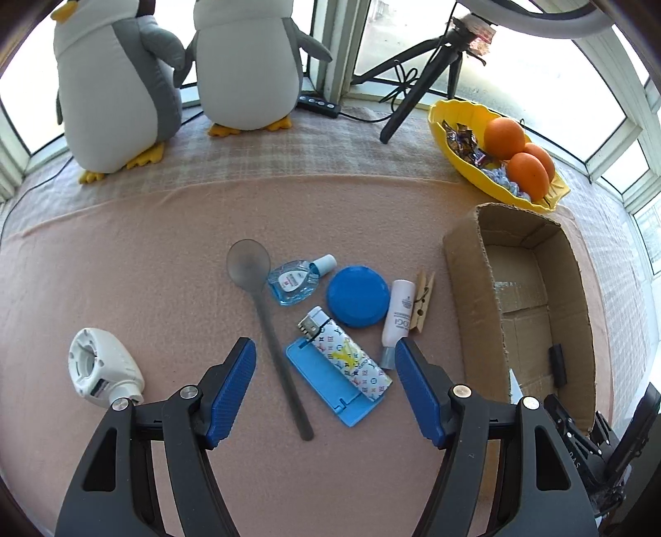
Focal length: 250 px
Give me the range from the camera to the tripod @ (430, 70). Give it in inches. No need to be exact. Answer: 8 in
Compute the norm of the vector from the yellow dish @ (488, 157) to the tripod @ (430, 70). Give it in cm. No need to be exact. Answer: 15 cm
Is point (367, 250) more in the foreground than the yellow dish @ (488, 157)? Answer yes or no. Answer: yes
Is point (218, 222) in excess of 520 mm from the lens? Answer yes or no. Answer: no
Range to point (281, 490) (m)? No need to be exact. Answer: 0.14 m
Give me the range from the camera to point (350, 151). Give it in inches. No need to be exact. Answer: 11 in
